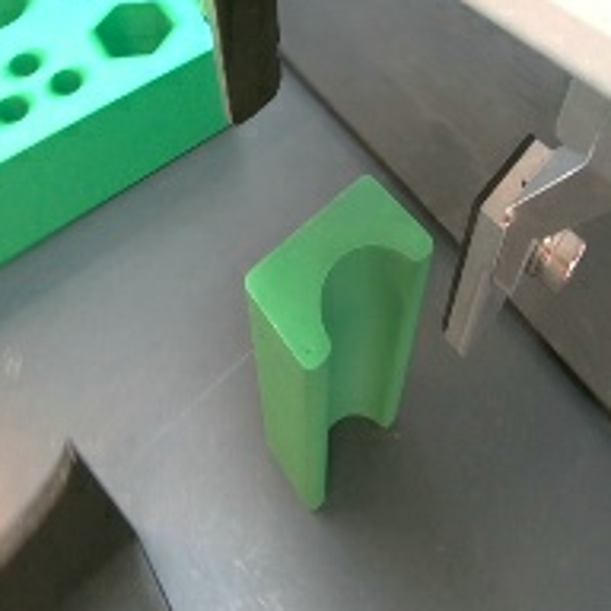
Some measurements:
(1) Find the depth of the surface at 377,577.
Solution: 221 millimetres
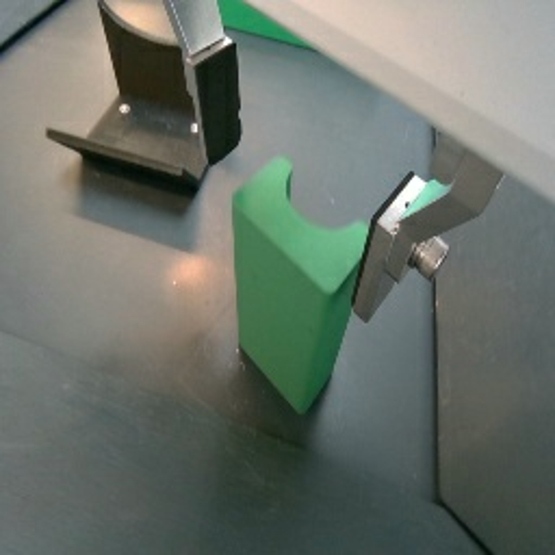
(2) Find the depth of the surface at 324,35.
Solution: 81 millimetres
